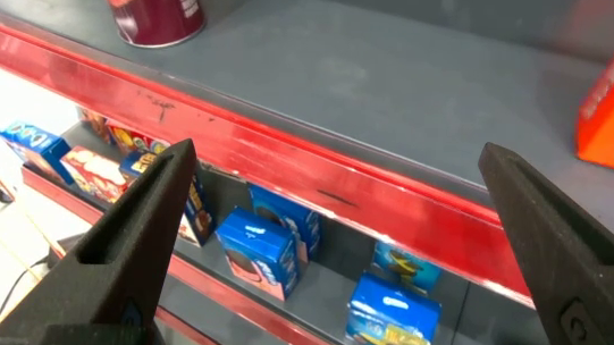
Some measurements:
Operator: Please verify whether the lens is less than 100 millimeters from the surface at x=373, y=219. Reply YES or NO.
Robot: NO.
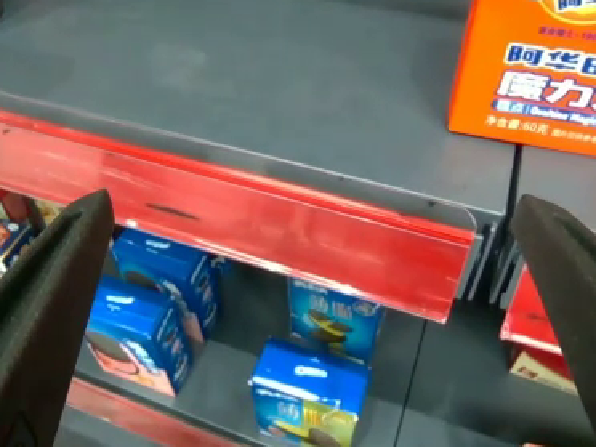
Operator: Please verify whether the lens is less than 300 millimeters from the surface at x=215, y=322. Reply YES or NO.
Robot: NO.
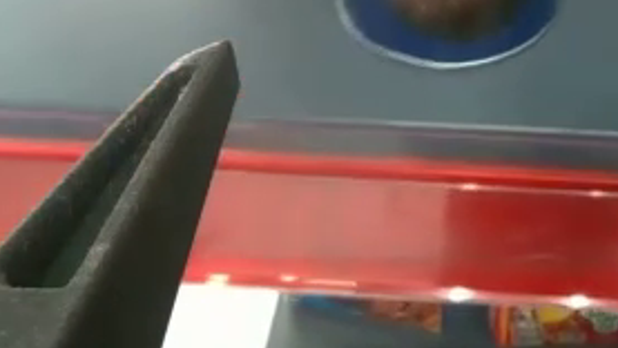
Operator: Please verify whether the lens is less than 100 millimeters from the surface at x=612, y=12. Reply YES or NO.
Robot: NO.
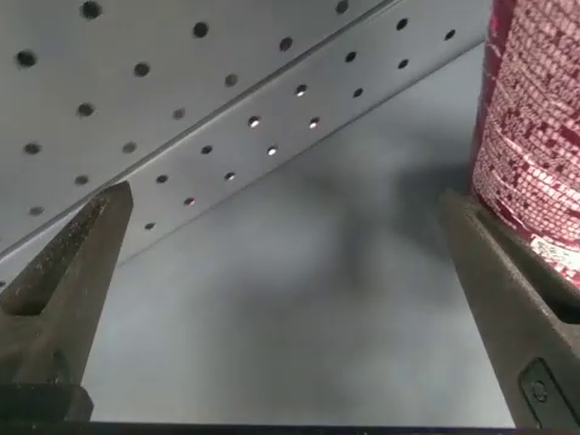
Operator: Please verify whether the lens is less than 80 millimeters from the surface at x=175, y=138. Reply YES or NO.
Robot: NO.
